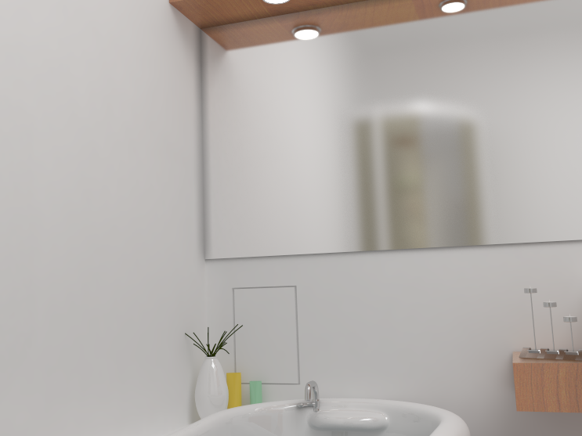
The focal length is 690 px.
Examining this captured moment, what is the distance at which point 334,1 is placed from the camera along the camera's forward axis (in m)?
2.44

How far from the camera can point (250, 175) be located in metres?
2.51

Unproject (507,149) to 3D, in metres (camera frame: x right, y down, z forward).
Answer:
(0.69, -0.22, 2.25)

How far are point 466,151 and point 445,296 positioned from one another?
1.56ft

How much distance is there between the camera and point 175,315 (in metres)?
2.29

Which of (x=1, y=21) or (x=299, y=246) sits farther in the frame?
(x=299, y=246)

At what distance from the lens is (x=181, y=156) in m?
2.40

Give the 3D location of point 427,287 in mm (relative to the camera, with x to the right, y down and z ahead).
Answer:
(444, 227, 2299)

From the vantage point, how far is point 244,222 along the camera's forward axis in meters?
2.50

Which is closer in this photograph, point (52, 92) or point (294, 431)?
point (52, 92)

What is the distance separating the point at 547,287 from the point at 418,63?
839mm

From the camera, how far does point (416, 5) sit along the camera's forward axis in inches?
94.0

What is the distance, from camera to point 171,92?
236cm

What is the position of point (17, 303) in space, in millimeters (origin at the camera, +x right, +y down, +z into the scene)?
(-615, 192, 1547)

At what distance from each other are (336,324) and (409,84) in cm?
85

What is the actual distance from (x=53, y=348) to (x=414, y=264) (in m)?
1.19

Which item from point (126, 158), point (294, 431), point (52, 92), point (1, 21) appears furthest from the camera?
point (294, 431)

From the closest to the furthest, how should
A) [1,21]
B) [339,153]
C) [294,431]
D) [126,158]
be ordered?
[1,21]
[126,158]
[294,431]
[339,153]

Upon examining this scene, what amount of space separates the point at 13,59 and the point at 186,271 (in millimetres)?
1015

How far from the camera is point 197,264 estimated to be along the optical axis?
247 cm

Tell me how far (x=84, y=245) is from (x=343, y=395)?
103cm

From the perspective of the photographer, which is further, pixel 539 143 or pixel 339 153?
pixel 339 153

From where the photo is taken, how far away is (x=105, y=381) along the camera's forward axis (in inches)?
73.5
